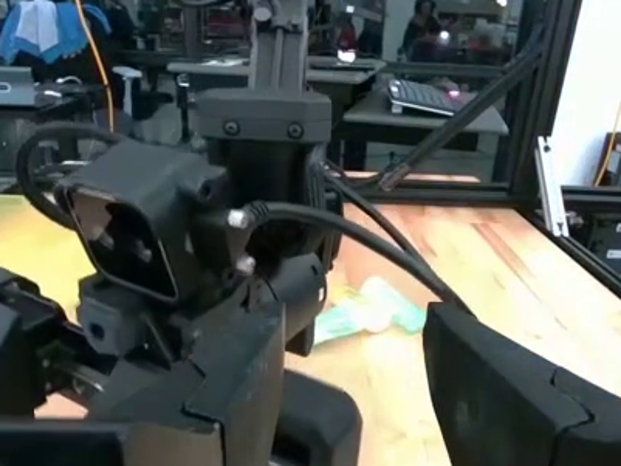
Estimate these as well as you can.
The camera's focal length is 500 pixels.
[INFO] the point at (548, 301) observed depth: 541 millimetres
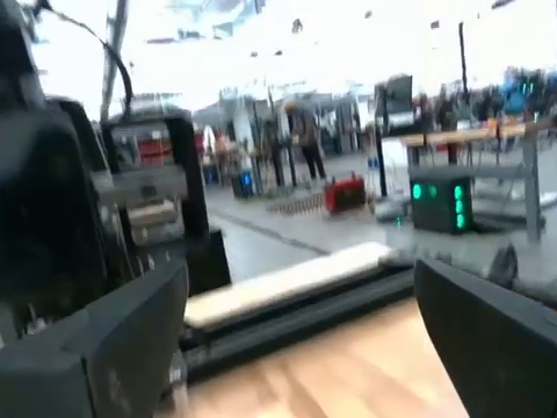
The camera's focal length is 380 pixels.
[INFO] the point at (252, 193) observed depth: 5111 millimetres
